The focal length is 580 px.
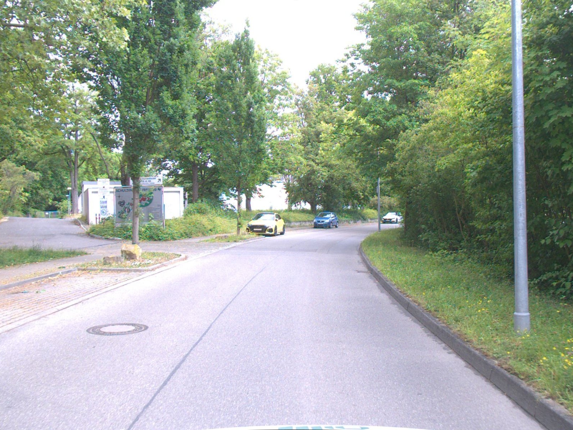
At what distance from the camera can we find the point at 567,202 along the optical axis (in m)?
8.79

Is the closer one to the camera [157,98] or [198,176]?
[157,98]

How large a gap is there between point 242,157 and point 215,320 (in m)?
23.3

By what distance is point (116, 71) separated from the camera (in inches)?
624

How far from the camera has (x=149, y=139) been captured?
16969mm

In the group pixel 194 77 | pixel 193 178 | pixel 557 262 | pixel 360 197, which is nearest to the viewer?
pixel 557 262

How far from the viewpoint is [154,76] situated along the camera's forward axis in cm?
1675

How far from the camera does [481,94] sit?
9.80 m

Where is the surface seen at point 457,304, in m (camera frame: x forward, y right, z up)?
(8.31, 2.47, -1.23)

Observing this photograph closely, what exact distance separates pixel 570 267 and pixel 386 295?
10.9 feet

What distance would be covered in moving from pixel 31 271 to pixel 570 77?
12097mm

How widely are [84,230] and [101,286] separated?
25.4 metres

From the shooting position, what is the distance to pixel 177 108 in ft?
54.8

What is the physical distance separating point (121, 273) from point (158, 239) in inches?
603

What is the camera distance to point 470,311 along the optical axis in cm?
759

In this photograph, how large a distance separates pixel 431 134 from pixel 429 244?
21.5 feet

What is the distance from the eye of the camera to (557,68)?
7424 millimetres

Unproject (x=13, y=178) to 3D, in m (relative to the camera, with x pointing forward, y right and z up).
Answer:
(67.32, -31.60, 4.05)

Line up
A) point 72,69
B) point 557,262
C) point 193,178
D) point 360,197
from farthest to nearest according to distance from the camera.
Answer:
point 360,197 → point 193,178 → point 72,69 → point 557,262

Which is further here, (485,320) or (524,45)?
(485,320)

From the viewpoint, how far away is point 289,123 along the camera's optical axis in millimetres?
50983

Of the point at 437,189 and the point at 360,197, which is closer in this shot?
the point at 437,189

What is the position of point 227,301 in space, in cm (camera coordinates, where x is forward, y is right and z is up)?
(1030, -104, -147)
